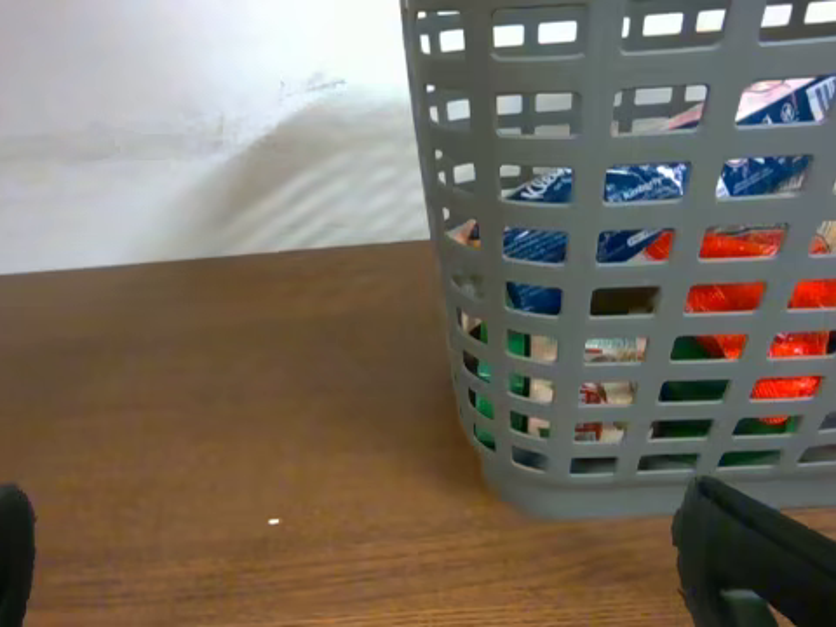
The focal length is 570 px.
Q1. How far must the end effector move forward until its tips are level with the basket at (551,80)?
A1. Approx. 10.3 cm

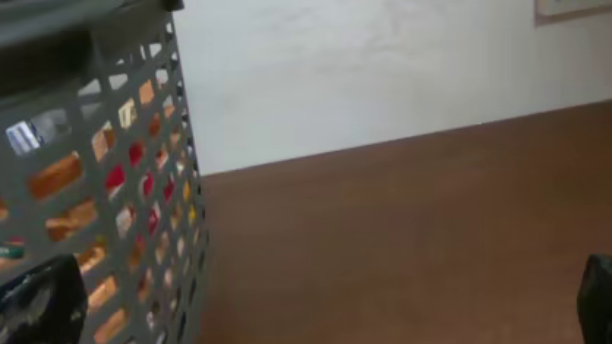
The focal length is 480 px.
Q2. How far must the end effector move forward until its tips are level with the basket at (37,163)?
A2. Approx. 9.6 cm

